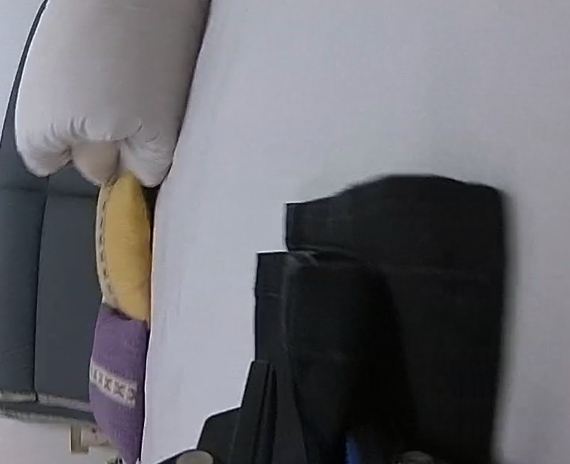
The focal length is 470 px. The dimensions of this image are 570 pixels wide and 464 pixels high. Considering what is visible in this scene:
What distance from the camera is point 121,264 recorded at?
134.3 cm

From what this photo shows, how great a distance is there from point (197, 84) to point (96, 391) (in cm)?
104.7

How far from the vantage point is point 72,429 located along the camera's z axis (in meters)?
2.113

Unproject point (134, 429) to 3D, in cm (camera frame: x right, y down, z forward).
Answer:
(-46.3, 59.6, 127.4)

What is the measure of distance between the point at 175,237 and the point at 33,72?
21.71 inches

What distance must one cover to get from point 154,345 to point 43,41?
0.787 m

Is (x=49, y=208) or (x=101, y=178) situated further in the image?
(x=49, y=208)

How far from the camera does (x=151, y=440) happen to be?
3.310 feet

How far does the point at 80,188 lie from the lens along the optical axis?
2.111m

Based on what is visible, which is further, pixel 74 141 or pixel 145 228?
pixel 145 228

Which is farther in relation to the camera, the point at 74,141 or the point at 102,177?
the point at 102,177

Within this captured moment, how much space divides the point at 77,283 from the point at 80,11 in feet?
4.864

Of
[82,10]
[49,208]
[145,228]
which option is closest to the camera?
[82,10]

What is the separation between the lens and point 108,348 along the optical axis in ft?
4.513

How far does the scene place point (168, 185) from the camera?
1127mm

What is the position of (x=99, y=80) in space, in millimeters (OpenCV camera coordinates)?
(-393, -324, 897)

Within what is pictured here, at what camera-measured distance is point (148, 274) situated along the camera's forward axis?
133.2 centimetres

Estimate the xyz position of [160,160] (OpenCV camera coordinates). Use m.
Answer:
(-0.291, -0.169, 1.057)

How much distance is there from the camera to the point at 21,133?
3.227 ft

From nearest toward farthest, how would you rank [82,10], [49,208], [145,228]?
[82,10], [145,228], [49,208]

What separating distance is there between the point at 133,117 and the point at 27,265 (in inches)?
56.90

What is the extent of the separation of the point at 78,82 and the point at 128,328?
0.758 meters

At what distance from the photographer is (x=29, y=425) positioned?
203.6 centimetres
